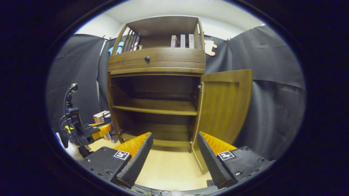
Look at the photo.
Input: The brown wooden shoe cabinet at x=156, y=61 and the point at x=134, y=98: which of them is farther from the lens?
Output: point at x=134, y=98
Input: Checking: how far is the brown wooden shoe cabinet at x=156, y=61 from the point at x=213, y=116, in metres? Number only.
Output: 0.369
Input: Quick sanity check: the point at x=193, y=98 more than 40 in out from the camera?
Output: no
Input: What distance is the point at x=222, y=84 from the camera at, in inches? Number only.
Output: 8.9
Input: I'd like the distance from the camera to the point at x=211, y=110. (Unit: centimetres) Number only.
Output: 30.1
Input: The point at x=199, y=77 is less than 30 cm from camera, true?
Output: no
